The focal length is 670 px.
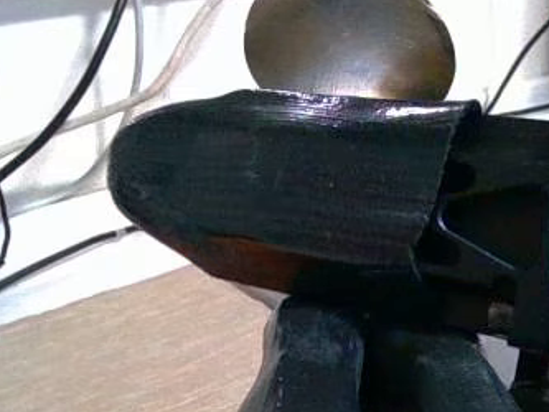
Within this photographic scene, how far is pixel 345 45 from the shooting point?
0.124 metres

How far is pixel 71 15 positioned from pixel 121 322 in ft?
0.839

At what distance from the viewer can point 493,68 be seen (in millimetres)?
765

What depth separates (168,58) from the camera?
1.877ft

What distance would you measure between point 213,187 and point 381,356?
0.110 ft

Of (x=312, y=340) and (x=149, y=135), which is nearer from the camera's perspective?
(x=312, y=340)

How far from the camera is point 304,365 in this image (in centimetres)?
7.5

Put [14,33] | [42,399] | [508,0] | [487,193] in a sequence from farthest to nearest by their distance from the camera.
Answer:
1. [508,0]
2. [14,33]
3. [42,399]
4. [487,193]

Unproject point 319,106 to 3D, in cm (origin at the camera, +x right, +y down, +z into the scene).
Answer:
(0.6, -1.4, 9.6)

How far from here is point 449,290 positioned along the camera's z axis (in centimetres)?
8.7

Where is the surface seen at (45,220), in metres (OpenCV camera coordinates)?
(-0.181, 0.012, 0.539)

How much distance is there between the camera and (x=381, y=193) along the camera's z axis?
8.5cm

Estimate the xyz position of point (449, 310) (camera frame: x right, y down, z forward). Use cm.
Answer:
(2.3, 1.4, 8.7)

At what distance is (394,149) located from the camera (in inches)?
3.42

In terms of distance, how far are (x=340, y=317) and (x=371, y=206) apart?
16 millimetres

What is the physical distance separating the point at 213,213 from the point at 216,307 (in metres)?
0.320

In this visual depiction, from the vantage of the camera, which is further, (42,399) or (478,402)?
(42,399)

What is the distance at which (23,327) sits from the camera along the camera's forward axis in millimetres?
417

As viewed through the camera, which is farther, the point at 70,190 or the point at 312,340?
the point at 70,190

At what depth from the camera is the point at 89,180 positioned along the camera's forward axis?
22.14 inches

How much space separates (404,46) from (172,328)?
29.5cm

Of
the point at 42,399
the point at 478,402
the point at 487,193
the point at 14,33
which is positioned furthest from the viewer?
the point at 14,33
